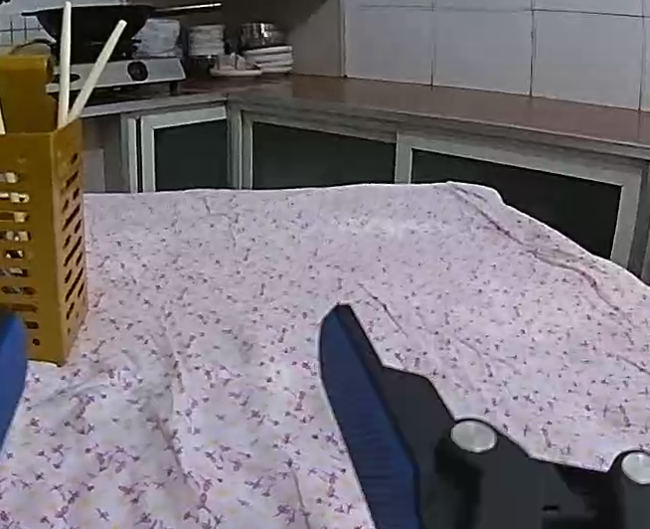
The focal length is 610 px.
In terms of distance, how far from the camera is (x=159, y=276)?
1.425 feet

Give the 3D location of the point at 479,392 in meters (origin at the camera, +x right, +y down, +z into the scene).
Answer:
(0.084, 0.069, 0.315)

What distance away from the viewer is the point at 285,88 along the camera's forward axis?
5.447 feet

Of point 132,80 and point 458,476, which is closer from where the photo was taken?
point 458,476

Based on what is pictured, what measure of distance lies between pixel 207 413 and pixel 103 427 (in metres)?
0.05

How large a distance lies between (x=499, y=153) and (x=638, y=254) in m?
0.33

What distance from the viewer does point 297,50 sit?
6.742 ft

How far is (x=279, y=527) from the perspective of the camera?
0.22 meters

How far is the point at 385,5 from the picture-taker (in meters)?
1.80

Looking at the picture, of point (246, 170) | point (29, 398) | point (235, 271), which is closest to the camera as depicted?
point (29, 398)

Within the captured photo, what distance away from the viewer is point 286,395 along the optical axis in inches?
12.11

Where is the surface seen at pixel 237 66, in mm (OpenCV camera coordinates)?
(-272, -634, 1878)

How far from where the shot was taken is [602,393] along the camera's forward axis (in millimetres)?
310

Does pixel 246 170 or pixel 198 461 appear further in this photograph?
pixel 246 170

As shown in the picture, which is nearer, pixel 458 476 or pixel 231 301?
pixel 458 476

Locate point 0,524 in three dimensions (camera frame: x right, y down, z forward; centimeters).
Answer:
(-11.5, 10.6, 19.7)

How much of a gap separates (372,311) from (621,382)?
0.17 metres

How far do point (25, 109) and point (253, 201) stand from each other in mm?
298

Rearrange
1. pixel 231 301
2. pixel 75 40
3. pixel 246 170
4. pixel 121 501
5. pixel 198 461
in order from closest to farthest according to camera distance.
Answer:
pixel 121 501
pixel 198 461
pixel 231 301
pixel 75 40
pixel 246 170

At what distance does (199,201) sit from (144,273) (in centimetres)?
17.8

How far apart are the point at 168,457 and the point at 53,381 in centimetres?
8.9

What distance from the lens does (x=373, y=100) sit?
54.31 inches

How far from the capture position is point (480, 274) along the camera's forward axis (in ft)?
1.52
